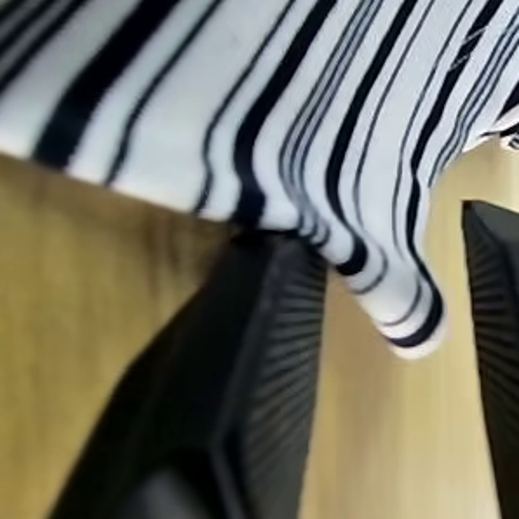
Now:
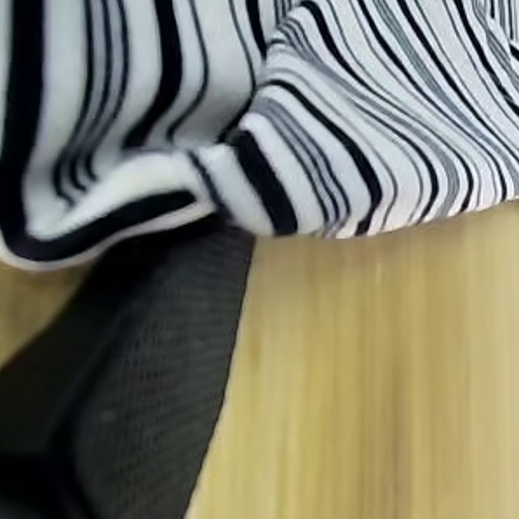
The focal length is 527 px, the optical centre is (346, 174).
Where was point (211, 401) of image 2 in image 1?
on the gripper
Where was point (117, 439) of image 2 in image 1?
on the gripper
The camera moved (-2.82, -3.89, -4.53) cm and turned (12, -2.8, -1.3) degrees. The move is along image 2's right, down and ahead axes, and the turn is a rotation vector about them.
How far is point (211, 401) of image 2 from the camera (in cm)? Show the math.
Match in image 1: it moves with the camera, so can't triangulate
Estimated depth ≈ 8.2 cm
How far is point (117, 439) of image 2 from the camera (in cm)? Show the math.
Match in image 1: it moves with the camera, so can't triangulate
Estimated depth ≈ 6.0 cm
